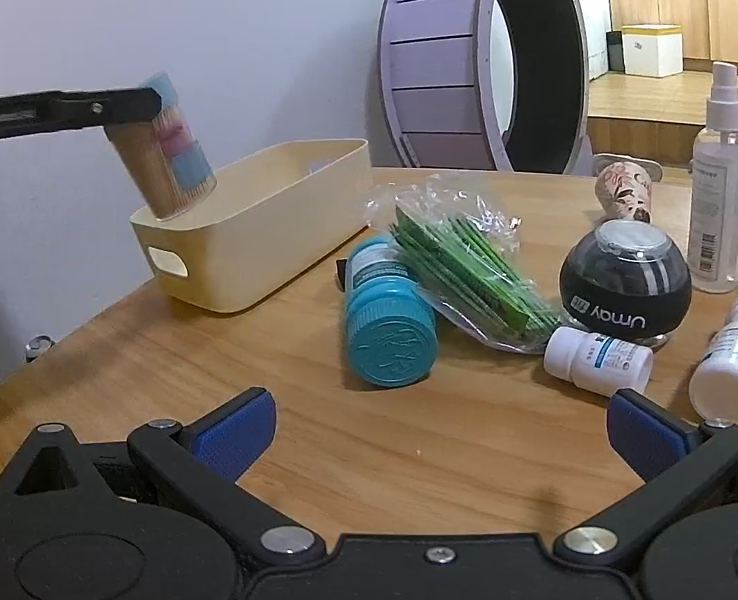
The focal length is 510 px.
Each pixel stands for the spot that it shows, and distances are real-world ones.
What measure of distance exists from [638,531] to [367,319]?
194 millimetres

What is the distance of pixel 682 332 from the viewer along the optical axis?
9.59 inches

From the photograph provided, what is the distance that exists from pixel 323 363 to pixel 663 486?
24.2 centimetres

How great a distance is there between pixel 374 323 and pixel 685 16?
355.3 centimetres

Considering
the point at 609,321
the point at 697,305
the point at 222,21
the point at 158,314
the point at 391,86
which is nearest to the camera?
the point at 609,321

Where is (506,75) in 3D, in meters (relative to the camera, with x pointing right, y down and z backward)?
(0.489, -0.824, -1.717)

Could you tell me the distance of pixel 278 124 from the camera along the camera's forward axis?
1.13 metres

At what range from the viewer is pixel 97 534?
0.187 ft

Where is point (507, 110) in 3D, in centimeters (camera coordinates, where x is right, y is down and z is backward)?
(49.6, -69.2, -174.7)

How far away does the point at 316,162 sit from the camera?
50.3 centimetres

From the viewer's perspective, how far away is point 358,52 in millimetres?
1256

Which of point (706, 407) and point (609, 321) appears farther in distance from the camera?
point (609, 321)

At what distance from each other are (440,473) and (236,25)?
105.7cm

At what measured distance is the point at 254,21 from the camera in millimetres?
1001

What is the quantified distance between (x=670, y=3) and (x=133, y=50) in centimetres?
329.2

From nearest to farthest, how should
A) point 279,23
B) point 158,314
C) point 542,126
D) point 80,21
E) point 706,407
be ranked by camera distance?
point 706,407
point 158,314
point 80,21
point 279,23
point 542,126

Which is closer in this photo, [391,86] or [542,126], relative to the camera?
[391,86]

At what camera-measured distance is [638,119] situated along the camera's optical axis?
1.82 metres

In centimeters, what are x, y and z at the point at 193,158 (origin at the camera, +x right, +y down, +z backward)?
(-10.1, -7.8, -27.2)

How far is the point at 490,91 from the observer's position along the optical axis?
104.7 cm

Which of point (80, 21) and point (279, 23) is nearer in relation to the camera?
point (80, 21)

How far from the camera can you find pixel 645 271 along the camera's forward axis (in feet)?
0.72

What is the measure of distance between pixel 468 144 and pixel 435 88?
15.0 centimetres
